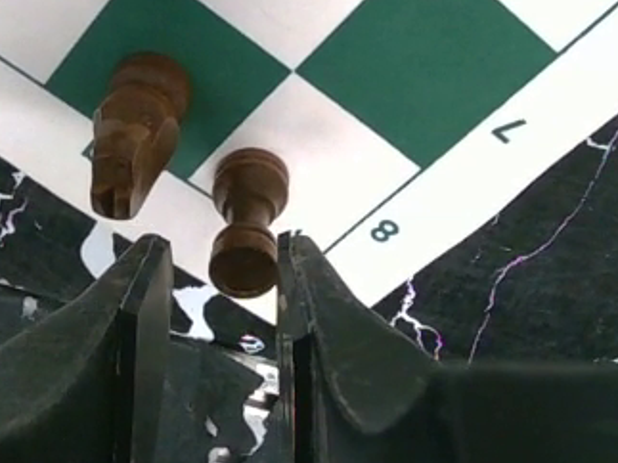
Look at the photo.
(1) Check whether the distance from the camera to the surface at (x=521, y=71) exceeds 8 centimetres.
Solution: Yes
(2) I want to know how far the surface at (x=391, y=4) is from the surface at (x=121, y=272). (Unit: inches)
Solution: About 2.9 inches
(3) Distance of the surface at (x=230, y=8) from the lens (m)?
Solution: About 0.156 metres
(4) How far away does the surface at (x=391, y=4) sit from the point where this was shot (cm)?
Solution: About 15.6 centimetres
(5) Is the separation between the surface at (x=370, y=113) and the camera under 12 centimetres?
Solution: No
